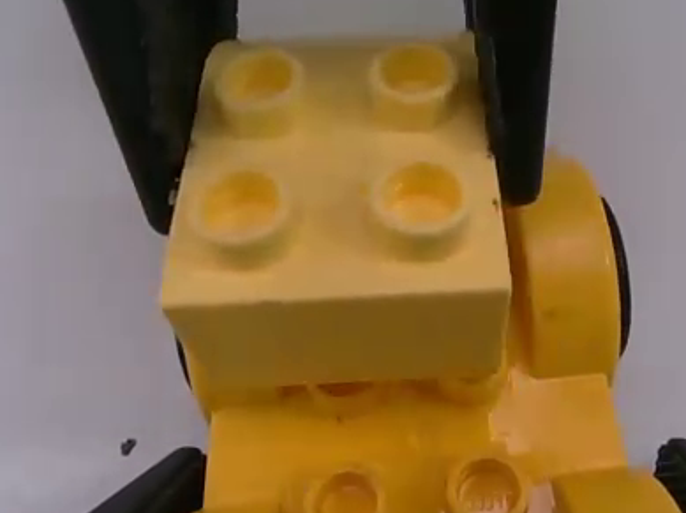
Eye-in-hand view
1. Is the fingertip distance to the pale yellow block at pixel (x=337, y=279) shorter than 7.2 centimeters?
yes
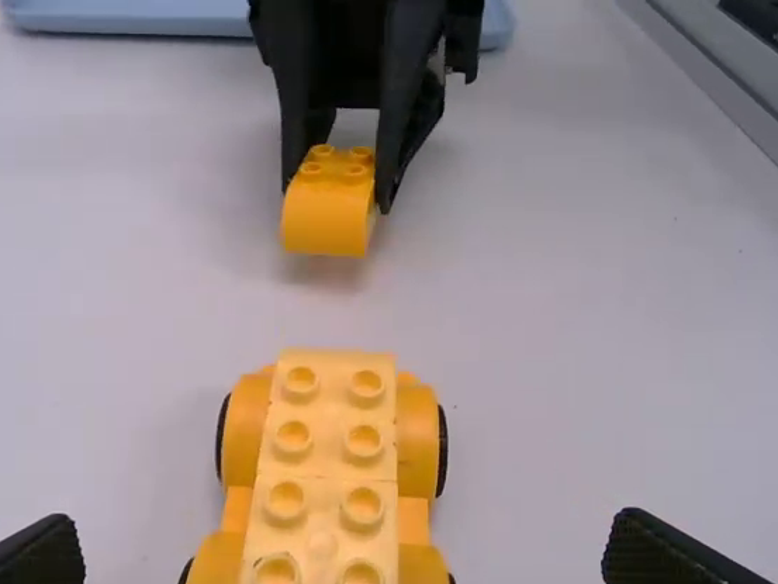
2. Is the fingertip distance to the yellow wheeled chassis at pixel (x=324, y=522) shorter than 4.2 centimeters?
yes
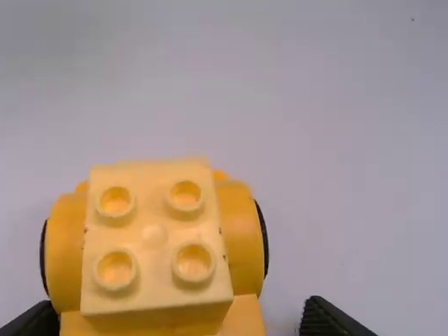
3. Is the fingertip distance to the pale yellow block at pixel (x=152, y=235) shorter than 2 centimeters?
no
